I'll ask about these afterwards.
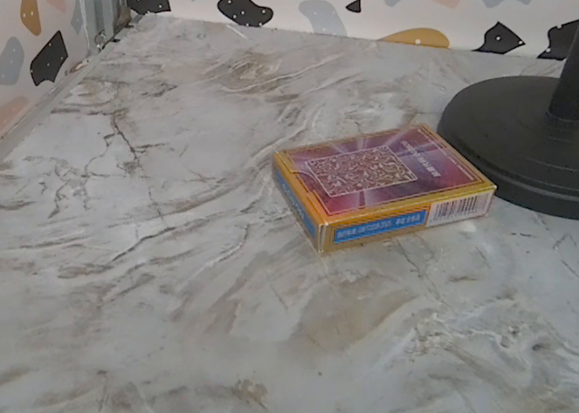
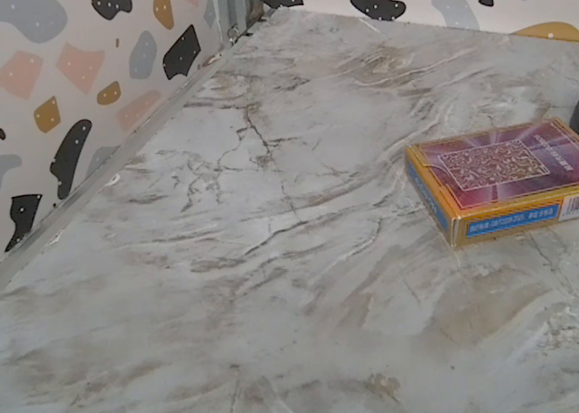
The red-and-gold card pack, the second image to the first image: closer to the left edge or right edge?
left edge
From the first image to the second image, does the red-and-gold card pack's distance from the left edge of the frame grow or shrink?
grow
